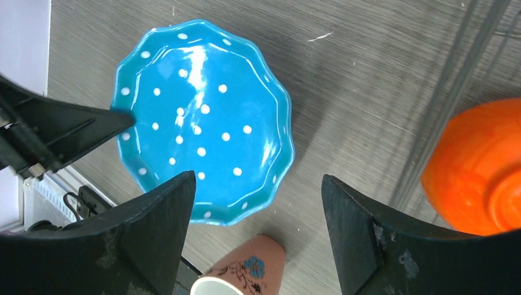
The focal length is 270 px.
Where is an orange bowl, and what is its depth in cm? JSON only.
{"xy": [479, 166], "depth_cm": 16.3}
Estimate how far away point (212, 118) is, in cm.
25.8
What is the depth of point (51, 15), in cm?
42.6
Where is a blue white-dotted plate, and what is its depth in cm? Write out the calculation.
Location: (203, 123)
Opposite edges: (185, 22), (222, 226)
Size in pixels = sqrt((222 - 185)**2 + (226 - 22)**2) = 207 px
Real size ~ 19.2 cm
Depth = focal length * real size / size in pixels = 270 * 19.2 / 207 = 25.0 cm
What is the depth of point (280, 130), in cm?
23.1
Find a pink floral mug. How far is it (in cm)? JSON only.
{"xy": [246, 273], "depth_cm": 26.1}
